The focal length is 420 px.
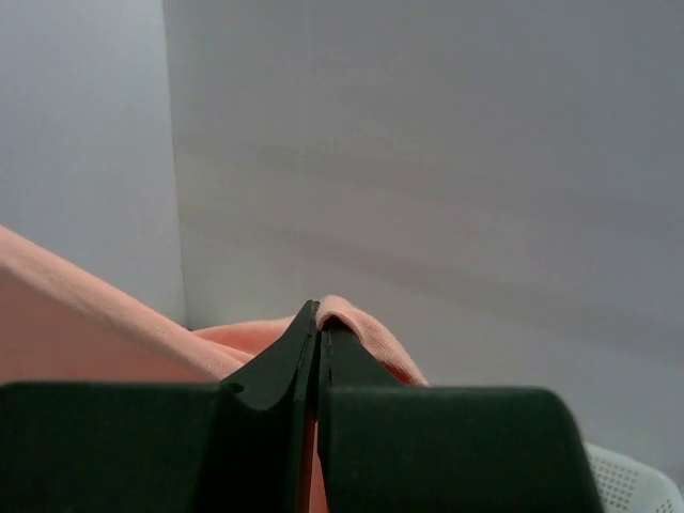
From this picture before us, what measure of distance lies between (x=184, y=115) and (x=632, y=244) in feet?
3.210

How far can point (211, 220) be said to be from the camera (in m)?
1.083

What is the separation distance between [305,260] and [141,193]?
436 mm

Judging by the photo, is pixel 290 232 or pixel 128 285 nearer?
pixel 290 232

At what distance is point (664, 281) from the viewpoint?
66.3 centimetres

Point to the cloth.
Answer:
(363,326)

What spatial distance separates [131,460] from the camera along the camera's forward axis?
3.0 cm

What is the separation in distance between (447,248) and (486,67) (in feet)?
1.061

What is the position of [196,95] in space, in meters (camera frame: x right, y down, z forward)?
(-0.345, -0.395, 0.982)

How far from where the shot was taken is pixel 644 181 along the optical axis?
2.087 ft

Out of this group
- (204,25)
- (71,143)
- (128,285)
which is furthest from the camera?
(128,285)

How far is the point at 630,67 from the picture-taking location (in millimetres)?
605

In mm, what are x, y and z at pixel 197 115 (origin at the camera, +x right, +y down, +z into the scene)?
(-348, -353, 999)

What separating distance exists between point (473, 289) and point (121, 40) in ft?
2.948

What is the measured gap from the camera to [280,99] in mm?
884

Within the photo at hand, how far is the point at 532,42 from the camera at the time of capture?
2.135 ft

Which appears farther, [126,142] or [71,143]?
[126,142]

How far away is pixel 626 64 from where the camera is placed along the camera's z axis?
606 millimetres
